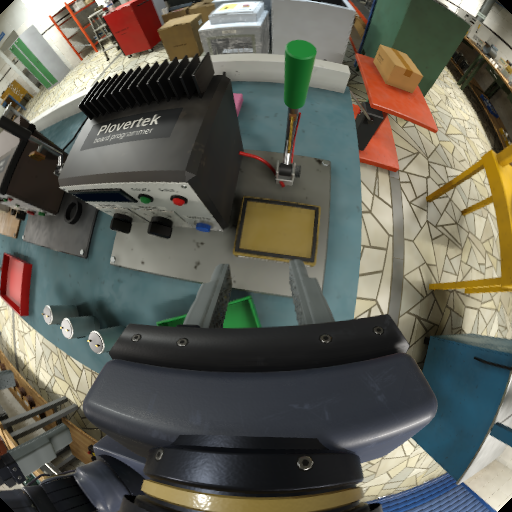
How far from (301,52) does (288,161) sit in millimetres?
219

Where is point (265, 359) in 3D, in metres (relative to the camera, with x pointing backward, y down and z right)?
(-0.061, 0.032, 0.003)

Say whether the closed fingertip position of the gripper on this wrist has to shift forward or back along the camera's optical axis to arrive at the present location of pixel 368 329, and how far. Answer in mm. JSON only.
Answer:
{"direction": "back", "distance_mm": 97}

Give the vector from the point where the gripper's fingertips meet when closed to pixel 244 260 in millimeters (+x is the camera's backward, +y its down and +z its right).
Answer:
(-172, -6, -21)

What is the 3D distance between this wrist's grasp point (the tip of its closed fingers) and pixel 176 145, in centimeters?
14.3

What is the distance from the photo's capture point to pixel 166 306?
0.34 meters

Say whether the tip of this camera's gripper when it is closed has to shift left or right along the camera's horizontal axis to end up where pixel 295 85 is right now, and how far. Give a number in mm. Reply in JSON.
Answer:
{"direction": "right", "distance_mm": 29}

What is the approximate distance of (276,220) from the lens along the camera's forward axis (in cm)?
31.7

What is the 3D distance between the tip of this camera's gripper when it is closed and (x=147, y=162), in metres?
0.15

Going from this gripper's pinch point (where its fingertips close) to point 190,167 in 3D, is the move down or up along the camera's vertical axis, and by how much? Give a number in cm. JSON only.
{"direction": "up", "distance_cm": 9.2}

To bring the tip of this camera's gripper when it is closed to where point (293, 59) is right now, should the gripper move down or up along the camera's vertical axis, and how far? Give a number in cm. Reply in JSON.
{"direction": "up", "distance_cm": 14.6}

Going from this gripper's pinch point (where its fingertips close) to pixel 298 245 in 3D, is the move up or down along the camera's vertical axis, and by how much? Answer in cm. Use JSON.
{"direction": "up", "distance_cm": 2.9}

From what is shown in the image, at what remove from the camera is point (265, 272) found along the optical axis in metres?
0.33

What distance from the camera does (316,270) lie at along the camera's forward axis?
1.072 ft

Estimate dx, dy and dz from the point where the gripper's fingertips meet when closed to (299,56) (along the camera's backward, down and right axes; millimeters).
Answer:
(69, -146, 26)

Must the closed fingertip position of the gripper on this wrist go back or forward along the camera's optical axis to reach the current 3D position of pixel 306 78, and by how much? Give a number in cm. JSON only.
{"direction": "back", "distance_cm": 4.3}

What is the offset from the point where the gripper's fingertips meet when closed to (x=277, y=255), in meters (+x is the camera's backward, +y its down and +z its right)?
(-0.142, -0.014, 0.028)

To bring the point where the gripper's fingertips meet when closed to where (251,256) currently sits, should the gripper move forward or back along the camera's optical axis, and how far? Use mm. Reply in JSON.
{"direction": "forward", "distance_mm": 149}
